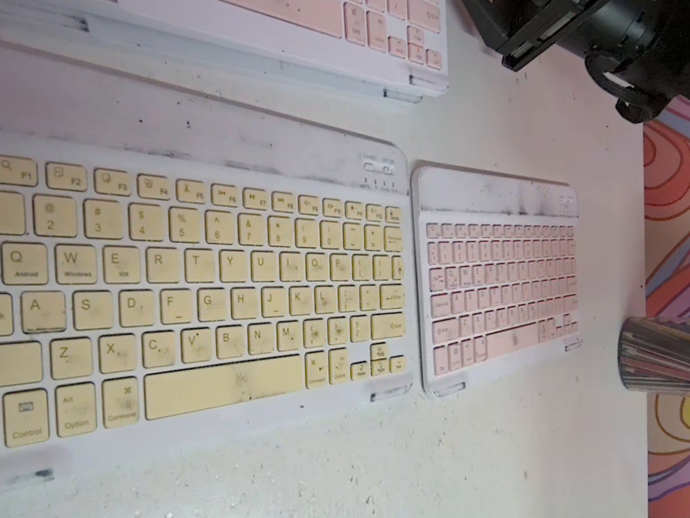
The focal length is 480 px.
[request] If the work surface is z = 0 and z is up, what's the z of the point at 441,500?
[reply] 0.0 cm
